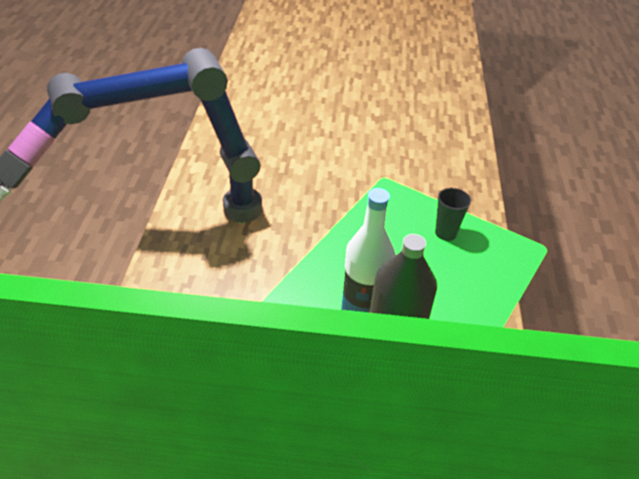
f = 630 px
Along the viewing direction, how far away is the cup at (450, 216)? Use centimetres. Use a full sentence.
Along the camera's viewing axis, the cup at (450, 216) is 121.9 cm out.

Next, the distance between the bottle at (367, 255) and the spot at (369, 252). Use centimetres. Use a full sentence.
As the crow flies, the bottle at (367, 255) to the spot at (369, 252) is 0.6 cm.

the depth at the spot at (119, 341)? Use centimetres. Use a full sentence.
Along the camera's viewing axis, the spot at (119, 341) is 42.6 cm out.

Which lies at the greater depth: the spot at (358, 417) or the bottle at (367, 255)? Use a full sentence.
Out of the spot at (358, 417) and the bottle at (367, 255), the one further from the camera is the bottle at (367, 255).

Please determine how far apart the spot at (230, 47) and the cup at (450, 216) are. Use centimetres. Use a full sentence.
The vector from the spot at (230, 47) to the cup at (450, 216) has a length of 92.7 cm.

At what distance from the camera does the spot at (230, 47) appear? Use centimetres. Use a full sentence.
The estimated depth of the spot at (230, 47) from the camera is 180.8 cm.

